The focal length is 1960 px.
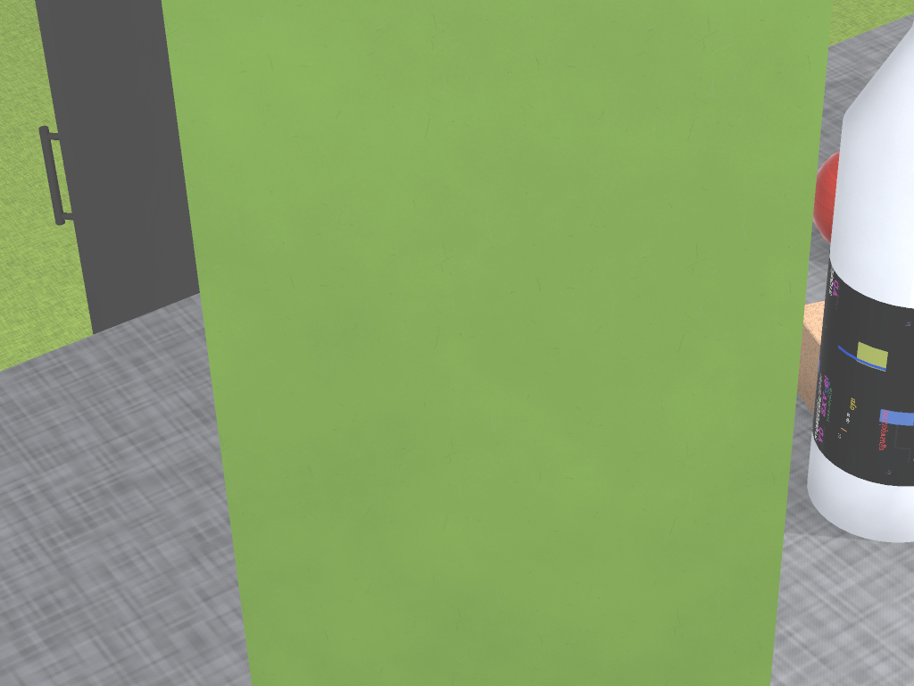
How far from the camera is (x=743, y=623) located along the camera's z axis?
30.23 inches

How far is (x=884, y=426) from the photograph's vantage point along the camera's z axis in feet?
3.333

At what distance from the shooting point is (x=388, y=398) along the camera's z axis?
71.2 centimetres

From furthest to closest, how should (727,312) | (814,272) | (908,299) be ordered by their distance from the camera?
(814,272), (908,299), (727,312)

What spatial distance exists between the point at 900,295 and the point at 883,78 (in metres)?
0.108

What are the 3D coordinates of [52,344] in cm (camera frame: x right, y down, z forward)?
(-54.5, 0.2, 263.5)

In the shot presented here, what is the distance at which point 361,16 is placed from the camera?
62.1 cm

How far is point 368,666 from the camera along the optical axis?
795 millimetres

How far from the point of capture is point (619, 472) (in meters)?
0.726

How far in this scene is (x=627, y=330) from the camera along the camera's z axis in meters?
0.688

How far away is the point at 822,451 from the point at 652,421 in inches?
14.66

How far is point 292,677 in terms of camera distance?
0.802 meters

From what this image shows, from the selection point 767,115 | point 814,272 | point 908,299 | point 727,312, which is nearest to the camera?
point 767,115

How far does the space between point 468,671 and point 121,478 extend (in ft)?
1.276

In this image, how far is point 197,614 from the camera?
1032 millimetres

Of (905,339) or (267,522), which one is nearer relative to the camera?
(267,522)

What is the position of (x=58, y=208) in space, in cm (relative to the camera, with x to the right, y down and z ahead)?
(-45.9, -15.5, 225.3)

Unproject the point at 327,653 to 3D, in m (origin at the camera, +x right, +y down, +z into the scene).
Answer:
(-0.053, 0.126, 0.792)

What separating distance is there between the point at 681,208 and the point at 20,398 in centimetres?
63.5

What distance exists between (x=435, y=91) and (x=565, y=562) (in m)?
0.210

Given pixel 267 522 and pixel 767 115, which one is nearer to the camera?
pixel 767 115

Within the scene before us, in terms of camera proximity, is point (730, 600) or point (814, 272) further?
point (814, 272)

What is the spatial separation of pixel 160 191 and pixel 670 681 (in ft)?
5.831
